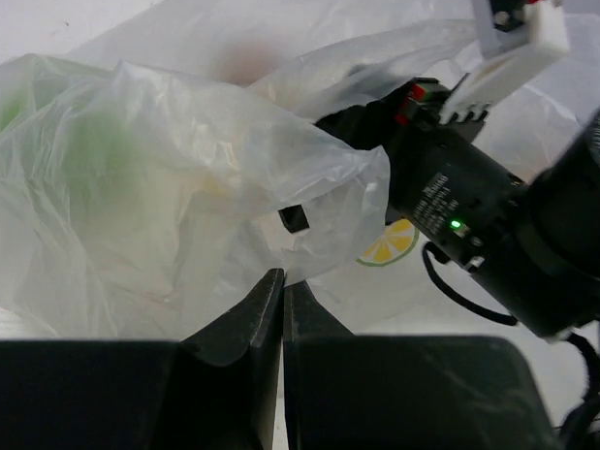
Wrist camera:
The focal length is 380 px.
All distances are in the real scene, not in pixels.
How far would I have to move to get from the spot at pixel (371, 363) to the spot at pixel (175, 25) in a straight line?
17.7 inches.
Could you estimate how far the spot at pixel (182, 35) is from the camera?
15.7 inches.
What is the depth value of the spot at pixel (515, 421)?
1.2 inches.
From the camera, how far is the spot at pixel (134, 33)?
14.6 inches.
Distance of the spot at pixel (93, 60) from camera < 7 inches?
No.
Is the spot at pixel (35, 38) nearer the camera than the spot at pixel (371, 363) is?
No.
